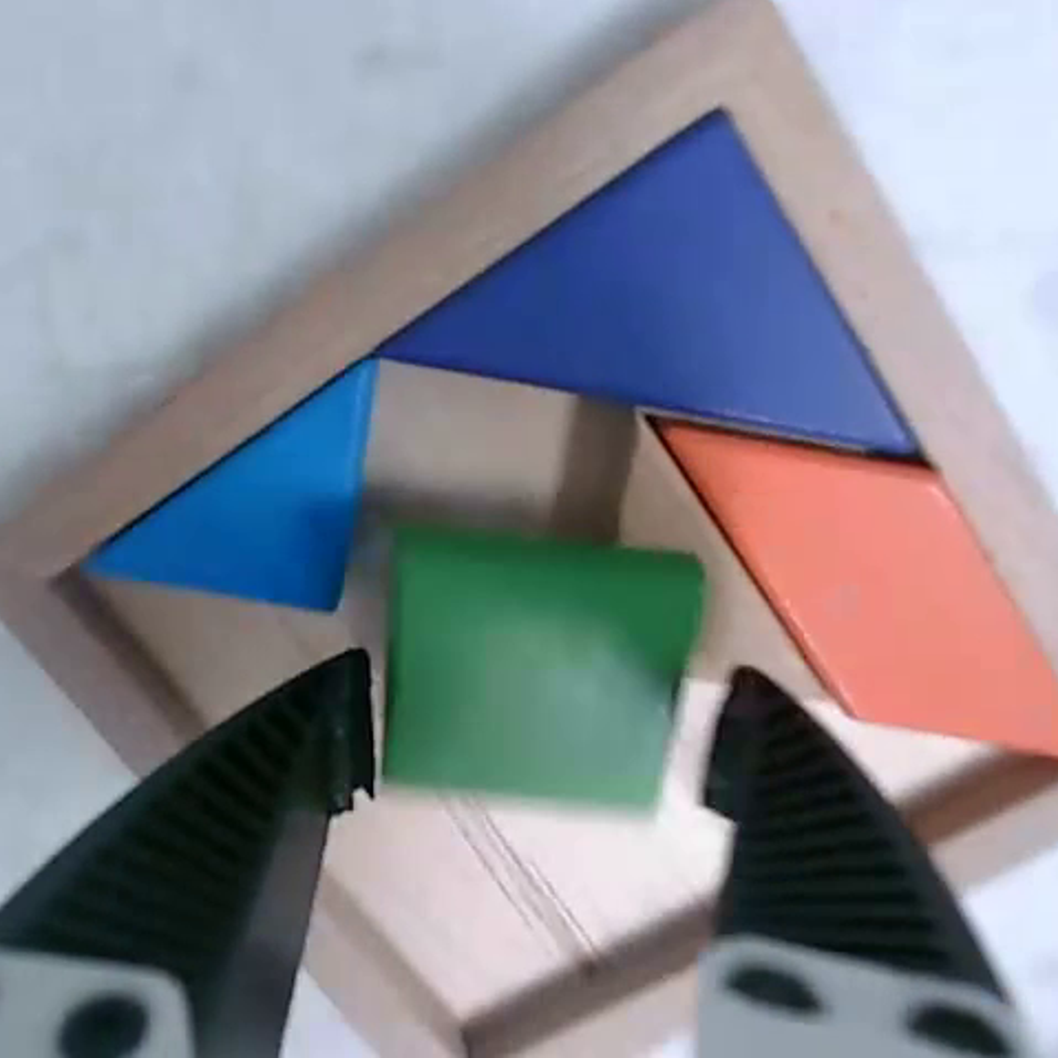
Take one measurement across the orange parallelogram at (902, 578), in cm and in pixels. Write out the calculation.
True size ≈ 2.5 cm
Edge pixels: (798, 647), (972, 533)
Size in the image = √((972 - 798)² + (647 - 533)²) = 208 px
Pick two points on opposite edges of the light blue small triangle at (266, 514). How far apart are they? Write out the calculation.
True size ≈ 2.3 cm
Edge pixels: (226, 458), (332, 607)
Size in the image = √((332 - 226)² + (607 - 458)²) = 183 px
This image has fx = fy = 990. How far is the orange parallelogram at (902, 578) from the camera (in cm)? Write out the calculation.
Distance from the camera = focal length × true size / size in the image = 990 × 2.5 / 208 = 11.9 cm
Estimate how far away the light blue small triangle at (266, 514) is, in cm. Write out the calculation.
Distance from the camera = focal length × true size / size in the image = 990 × 2.3 / 183 = 12.4 cm
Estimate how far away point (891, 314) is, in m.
0.117
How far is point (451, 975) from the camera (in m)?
0.159
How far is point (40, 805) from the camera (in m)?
0.150
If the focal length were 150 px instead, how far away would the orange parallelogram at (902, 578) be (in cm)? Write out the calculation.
Distance from the camera = focal length × true size / size in the image = 150 × 2.5 / 208 = 1.8 cm
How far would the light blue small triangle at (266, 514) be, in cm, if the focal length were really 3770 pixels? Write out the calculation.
Distance from the camera = focal length × true size / size in the image = 3770 × 2.3 / 183 = 47.4 cm
